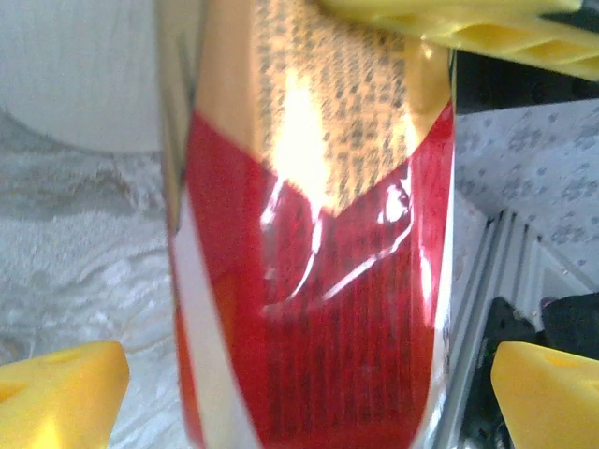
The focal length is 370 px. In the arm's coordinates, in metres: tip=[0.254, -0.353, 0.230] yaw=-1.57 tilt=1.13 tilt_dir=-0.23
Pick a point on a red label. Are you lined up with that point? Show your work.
Red label: at (318, 310)
Going straight down, the gripper lands at: (309, 363)
Offset right in the picture ≈ -0.012 m, ignoring height (the point only appears right of the landing spot because of the viewpoint)
Offset up in the picture ≈ 0.001 m
Picture right, in the arm's axes = (cos(yaw), sin(yaw)) = (cos(-1.57), sin(-1.57)) = (0.001, -1.000)
Picture up, in the arm's axes = (-sin(yaw), cos(yaw)) = (1.000, 0.001)
Move = offset right * picture right + offset up * picture up = -0.012 * (0.001, -1.000) + 0.001 * (1.000, 0.001) = (0.001, 0.012) m
Target = tip + move = (0.254, -0.353) + (0.001, 0.012) = (0.255, -0.341) m
Length of the move = sqrt(0.001^2 + 0.012^2) = 0.012 m
Lined up (within 0.02 m)? 0.012 < 0.02, so yes
